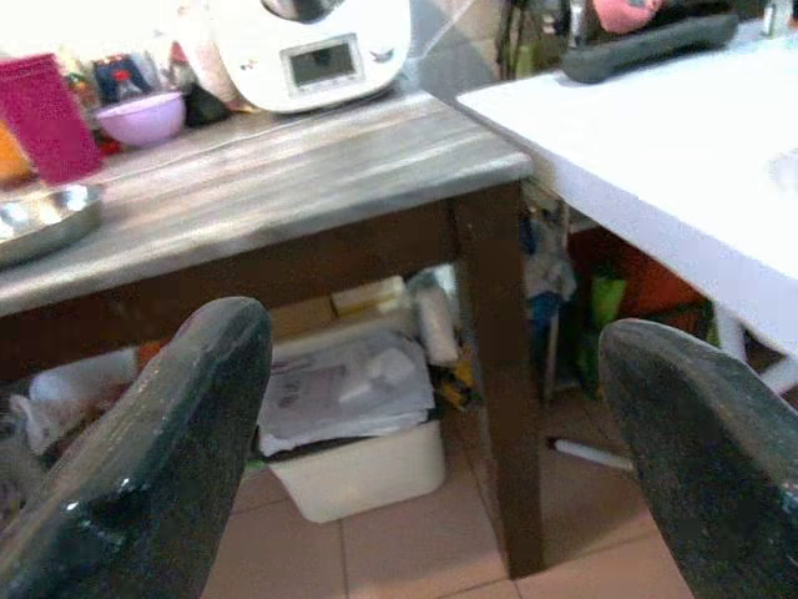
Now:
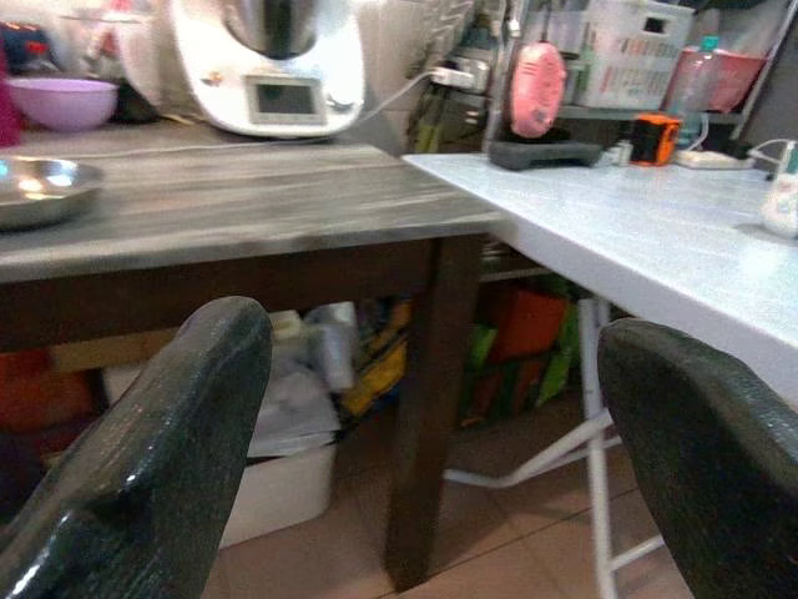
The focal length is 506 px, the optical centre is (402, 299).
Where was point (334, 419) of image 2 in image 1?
[429, 397]
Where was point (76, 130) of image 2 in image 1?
[156, 144]
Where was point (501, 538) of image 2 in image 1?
[642, 528]
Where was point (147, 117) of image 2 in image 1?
[218, 115]
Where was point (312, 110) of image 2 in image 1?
[352, 68]
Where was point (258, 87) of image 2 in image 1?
[294, 59]
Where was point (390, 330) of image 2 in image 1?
hidden
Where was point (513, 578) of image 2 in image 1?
[653, 578]
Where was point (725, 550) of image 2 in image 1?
on the gripper
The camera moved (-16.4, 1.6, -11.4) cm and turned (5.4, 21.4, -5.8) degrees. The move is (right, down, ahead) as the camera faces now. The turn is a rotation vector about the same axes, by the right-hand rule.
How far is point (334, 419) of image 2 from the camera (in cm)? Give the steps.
Same point in image 1: (429, 397)
Lens distortion: small
Without the rotation = (429, 397) rotated by (-5.4, -21.4, 5.8) degrees = (219, 447)
Shift in x = 219 - 334 = -115 px
Pixels from centre = 219 - 402 = -183 px
Depth = (focal length * move right - pixels from centre * move ahead) / shift = (506 * (-16.4) - (-183) * (-11.4)) / (-115) = (-8298.4 - 2086.2) / (-115) = -10384.6 / (-115) = 90.3 cm
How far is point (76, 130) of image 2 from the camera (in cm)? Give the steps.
Same point in image 1: (156, 144)
Lens distortion: small
Without the rotation = (156, 144) rotated by (-5.4, -21.4, 5.8) degrees = (-109, 114)
Shift in x = -109 - 76 = -185 px
Pixels from centre = -109 - 402 = -511 px
Depth = (focal length * move right - pixels from centre * move ahead) / shift = (506 * (-16.4) - (-511) * (-11.4)) / (-185) = (-8298.4 - 5825.4) / (-185) = -14123.8 / (-185) = 76.3 cm
